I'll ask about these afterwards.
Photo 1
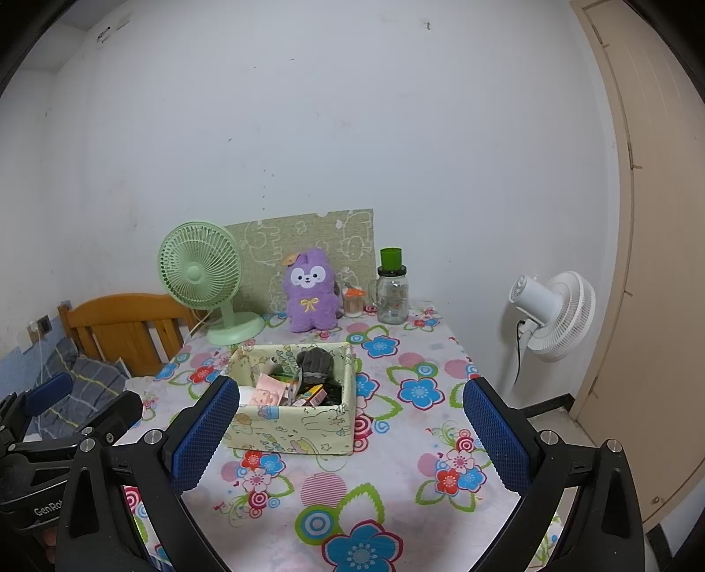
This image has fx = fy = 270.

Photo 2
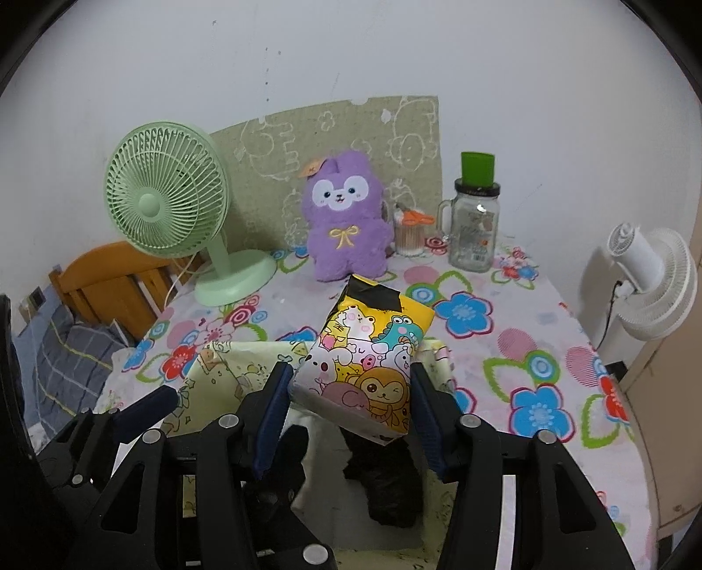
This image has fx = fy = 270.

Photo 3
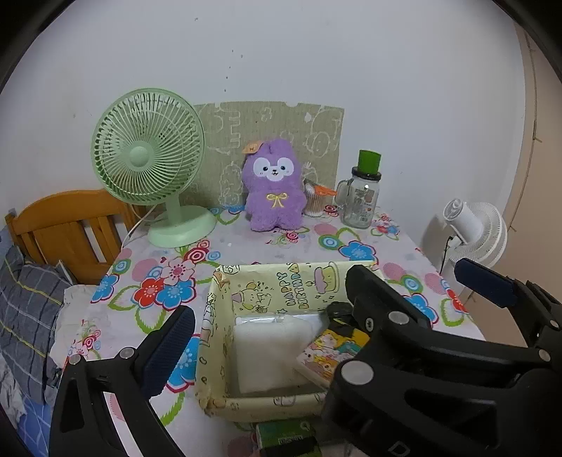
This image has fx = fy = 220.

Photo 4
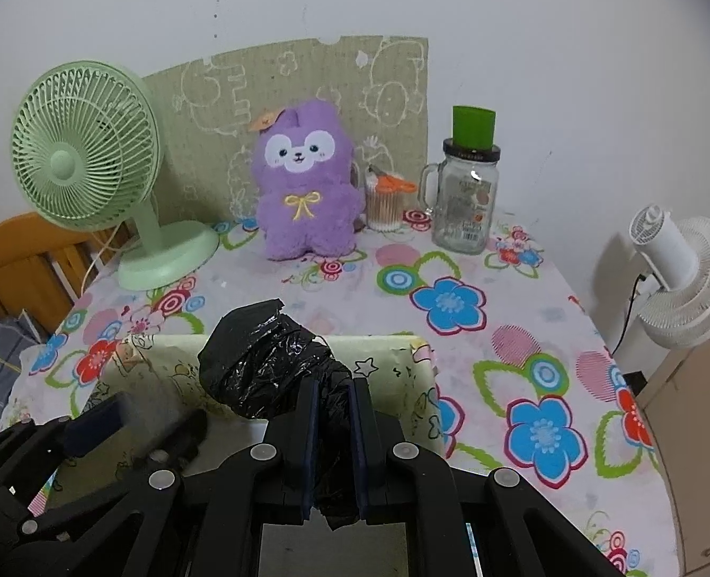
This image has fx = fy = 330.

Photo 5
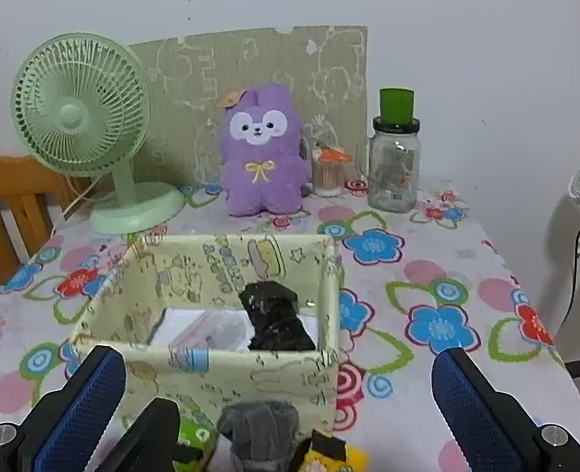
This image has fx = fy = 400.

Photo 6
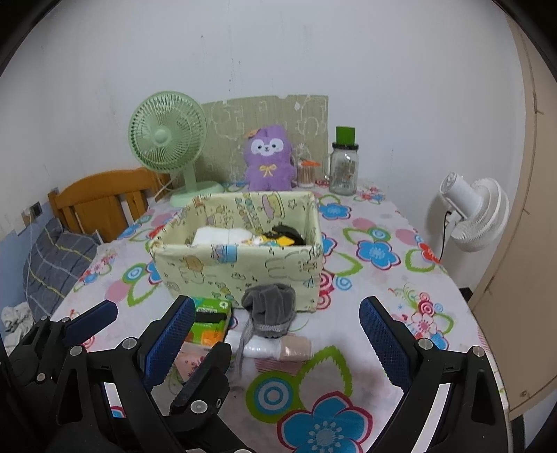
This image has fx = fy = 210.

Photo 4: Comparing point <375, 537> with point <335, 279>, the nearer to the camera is point <375, 537>.
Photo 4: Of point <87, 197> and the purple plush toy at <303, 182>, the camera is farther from the purple plush toy at <303, 182>.
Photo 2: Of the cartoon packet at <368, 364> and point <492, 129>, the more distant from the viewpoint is point <492, 129>.
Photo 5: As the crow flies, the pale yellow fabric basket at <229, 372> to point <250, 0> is 23 in.
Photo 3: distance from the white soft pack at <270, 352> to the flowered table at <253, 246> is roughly 9 in
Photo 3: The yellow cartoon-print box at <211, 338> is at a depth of 7 in.
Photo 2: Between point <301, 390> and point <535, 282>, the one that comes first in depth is point <301, 390>.
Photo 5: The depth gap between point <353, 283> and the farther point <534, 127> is 8 in.
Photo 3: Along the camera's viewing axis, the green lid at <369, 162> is 17 in out.
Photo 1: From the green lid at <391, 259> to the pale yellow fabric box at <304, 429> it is 17 in.
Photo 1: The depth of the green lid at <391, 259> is 25 in.
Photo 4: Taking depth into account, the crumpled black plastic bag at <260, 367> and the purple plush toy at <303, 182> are 12 in apart.
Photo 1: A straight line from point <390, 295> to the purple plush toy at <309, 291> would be 8 in long.
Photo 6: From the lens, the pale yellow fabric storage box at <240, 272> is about 9 in away.
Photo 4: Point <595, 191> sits 19 in from the camera.
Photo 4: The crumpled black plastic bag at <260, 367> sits 5 in from the camera.
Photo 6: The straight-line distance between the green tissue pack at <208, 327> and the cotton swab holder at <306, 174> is 20 in.
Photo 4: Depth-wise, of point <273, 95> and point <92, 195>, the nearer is point <92, 195>.
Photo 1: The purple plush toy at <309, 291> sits 26 in from the camera.
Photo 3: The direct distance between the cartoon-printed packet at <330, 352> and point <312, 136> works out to 20 in.
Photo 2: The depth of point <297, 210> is 20 in.
